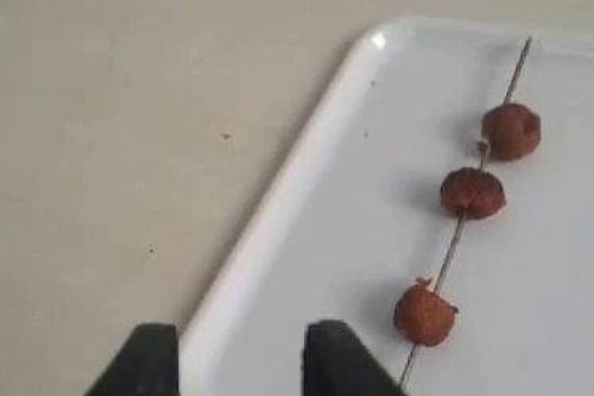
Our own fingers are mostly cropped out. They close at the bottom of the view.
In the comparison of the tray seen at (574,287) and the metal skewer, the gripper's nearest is the tray.
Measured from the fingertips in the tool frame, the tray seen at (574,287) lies 14.5 cm right, 9.3 cm down and 19.2 cm forward.
